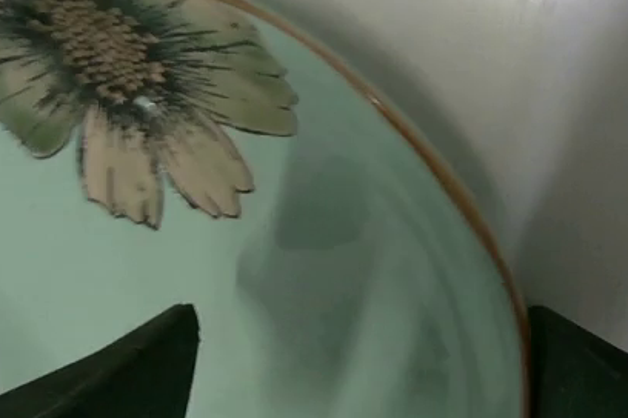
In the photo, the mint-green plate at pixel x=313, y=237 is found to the left of the gripper.
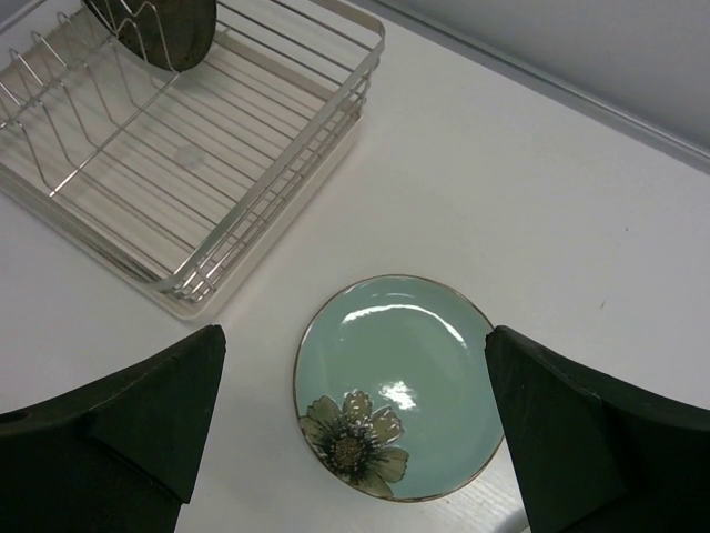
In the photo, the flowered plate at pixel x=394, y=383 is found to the right of the gripper.
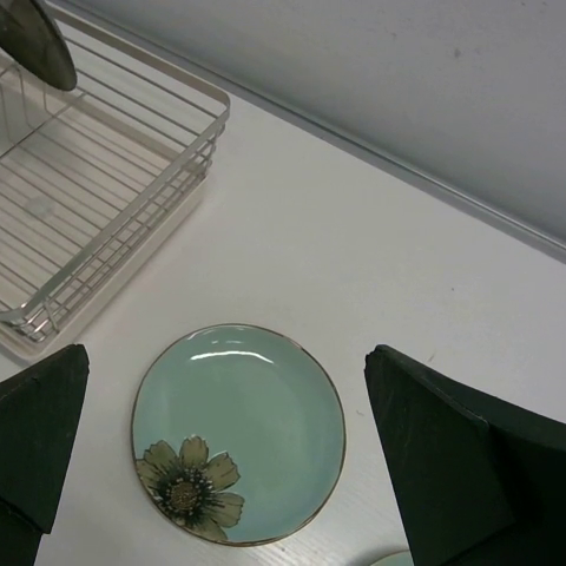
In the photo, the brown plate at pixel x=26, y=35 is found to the left of the gripper.
